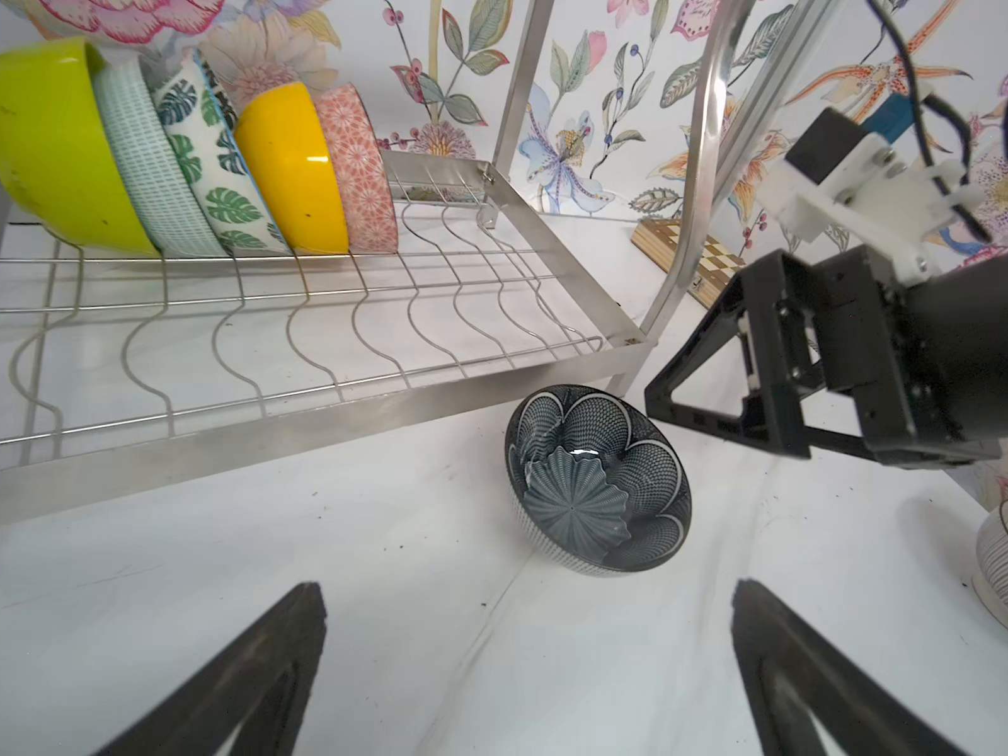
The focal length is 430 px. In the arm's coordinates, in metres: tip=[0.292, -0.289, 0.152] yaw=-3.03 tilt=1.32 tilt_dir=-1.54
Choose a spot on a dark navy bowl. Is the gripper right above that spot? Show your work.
Dark navy bowl: at (598, 481)
Where the gripper would land: (427, 743)
Error right in the image ≈ 0.091 m
Error up in the image ≈ 0.132 m
Image right, in the arm's axes = (cos(yaw), sin(yaw)) = (cos(-3.03), sin(-3.03)) = (-0.994, -0.111)
Image up, in the arm's axes = (-sin(yaw), cos(yaw)) = (0.111, -0.994)
Move = error right × image right + error up × image up = 0.091 × (-0.994, -0.111) + 0.132 × (0.111, -0.994) = (-0.076, -0.141) m
Target = tip + move = (0.292, -0.289) + (-0.076, -0.141) = (0.216, -0.430) m
Distance to move = √((-0.076)² + (-0.141)²) = 0.160 m
Lined up (within 0.02 m)? 0.160 ≥ 0.02, so no
